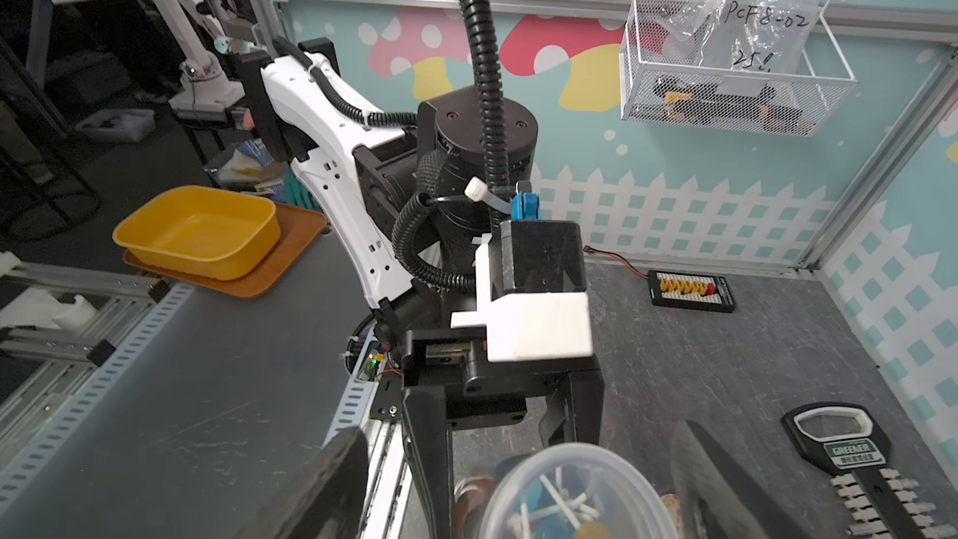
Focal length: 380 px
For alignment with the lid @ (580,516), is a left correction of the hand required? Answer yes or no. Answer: no
